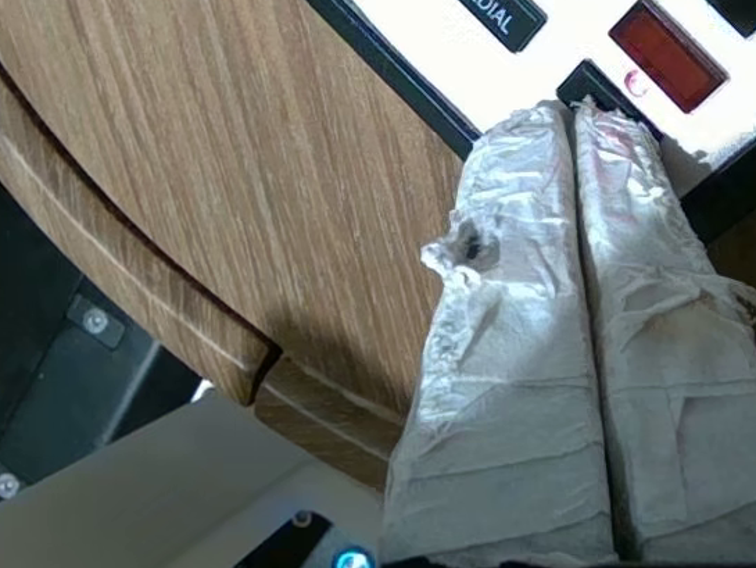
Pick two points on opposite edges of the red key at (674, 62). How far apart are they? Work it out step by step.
Actual span ≈ 1.5 cm
Endpoints: (626, 14), (709, 97)
Span in pixels = sqrt((709 - 626)^2 + (97 - 14)^2) = 117 px
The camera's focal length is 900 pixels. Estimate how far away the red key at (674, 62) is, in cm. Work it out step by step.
Depth = focal length * actual span / span in pixels = 900 * 1.5 / 117 = 11.5 cm
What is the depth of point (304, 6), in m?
0.175
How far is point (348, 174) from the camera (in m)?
0.184
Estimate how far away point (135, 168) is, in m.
0.207
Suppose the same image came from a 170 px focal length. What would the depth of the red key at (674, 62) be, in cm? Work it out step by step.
Depth = focal length * actual span / span in pixels = 170 * 1.5 / 117 = 2.2 cm
